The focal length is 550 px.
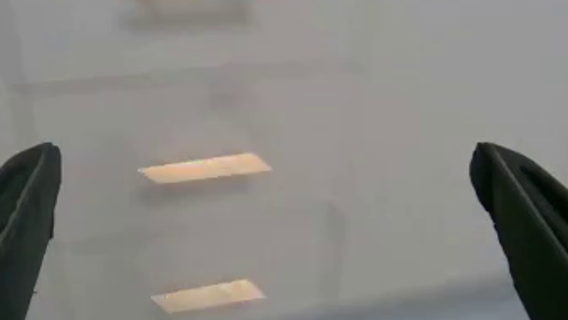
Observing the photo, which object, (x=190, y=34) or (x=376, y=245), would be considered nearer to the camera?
(x=190, y=34)

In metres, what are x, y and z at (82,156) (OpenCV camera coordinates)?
(-0.242, -0.004, 0.641)

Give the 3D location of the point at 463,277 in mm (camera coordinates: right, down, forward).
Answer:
(337, 223, 1077)

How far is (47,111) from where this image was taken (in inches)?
23.44

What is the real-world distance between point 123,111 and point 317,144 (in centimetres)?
27.5

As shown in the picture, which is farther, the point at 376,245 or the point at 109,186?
the point at 376,245

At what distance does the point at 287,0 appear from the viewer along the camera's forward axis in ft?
2.105

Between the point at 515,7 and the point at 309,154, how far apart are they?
1.098 ft

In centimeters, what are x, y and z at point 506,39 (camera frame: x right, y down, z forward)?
(30.3, -16.6, 79.0)

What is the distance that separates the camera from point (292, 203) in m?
0.814

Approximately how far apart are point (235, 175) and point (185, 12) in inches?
9.27

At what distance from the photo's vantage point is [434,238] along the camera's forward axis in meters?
0.990

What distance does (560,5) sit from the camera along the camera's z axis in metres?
0.784

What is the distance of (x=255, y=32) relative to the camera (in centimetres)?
64.3

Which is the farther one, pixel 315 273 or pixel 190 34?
pixel 315 273

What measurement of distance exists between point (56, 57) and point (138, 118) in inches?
4.65

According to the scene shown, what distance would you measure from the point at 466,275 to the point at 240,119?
2.027ft

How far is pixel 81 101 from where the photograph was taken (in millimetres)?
602

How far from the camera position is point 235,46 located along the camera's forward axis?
64.1 cm

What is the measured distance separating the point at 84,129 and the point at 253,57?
21.7 cm

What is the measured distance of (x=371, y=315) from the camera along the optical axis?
0.998 metres
